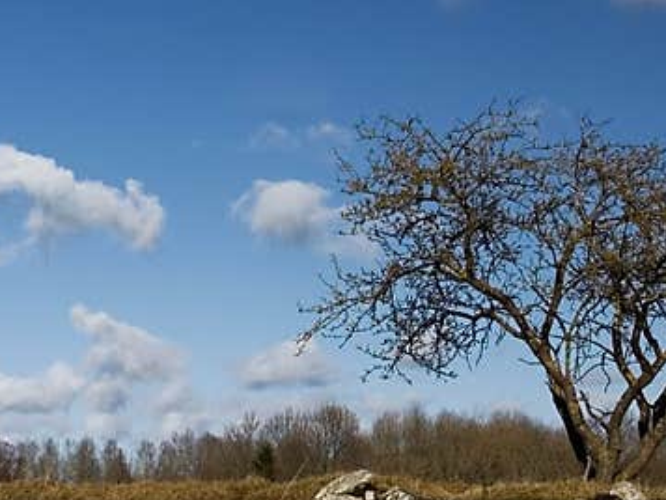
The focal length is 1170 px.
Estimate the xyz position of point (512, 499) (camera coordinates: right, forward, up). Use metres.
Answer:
(3.34, 22.84, -4.67)

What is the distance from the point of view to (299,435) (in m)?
53.1

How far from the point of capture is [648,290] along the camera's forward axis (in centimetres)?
2635

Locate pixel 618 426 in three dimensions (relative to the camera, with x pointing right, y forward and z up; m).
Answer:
(6.25, 26.79, -3.86)

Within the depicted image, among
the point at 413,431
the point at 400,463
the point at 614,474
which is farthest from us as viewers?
the point at 413,431

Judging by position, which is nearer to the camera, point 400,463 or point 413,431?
point 400,463

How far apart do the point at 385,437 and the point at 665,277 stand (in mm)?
46824

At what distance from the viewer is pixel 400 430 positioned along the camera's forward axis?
239ft

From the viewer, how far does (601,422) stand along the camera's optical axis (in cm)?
2718

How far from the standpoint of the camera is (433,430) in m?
71.7

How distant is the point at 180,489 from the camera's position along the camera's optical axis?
25.1m

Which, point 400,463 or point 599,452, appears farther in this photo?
point 400,463

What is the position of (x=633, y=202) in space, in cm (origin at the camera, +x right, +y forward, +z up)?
(663, 2662, 108)

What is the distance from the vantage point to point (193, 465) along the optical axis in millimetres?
78959

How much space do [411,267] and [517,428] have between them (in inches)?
1763

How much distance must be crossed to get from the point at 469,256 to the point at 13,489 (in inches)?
457

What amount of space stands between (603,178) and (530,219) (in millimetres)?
1871

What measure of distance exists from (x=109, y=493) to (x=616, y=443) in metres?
11.2

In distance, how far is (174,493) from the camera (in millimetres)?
24879

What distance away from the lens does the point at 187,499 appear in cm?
2447

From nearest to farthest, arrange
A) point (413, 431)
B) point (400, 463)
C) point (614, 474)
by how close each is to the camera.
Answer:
point (614, 474)
point (400, 463)
point (413, 431)

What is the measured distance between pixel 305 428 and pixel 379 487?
32.7 metres
